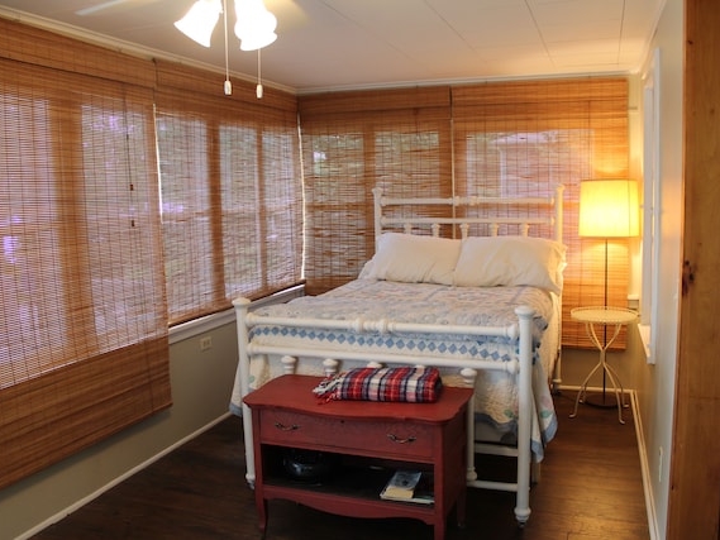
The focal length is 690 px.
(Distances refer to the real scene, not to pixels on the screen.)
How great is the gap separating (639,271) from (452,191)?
1374mm

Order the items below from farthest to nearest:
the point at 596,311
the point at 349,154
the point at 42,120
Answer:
the point at 349,154 > the point at 596,311 > the point at 42,120

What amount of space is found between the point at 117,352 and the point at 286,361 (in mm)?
905

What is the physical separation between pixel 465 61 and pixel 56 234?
2502 mm

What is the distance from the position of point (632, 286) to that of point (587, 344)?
500mm

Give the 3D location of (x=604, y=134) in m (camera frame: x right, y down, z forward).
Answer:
(1.62, -0.90, 4.60)

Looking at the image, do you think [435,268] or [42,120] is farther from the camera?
[435,268]

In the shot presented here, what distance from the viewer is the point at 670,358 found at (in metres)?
2.35

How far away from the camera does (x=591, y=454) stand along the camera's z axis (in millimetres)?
3717

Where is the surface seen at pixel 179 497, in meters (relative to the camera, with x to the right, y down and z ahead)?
(-0.87, 1.09, 3.30)

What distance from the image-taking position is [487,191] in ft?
16.0

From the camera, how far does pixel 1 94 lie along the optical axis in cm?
282

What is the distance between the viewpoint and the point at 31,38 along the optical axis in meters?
2.91

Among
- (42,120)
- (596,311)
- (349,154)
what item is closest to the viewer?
(42,120)

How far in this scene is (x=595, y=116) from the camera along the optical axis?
460cm

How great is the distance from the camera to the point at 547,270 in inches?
165

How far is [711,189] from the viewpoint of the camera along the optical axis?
194 centimetres

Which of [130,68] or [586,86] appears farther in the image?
[586,86]

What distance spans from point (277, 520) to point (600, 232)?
2.66 m

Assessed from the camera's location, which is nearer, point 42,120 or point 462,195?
point 42,120

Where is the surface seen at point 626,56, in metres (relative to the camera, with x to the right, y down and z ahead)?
(1.57, -1.26, 4.07)

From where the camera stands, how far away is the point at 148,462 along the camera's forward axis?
370 cm

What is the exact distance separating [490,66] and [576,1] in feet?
4.85
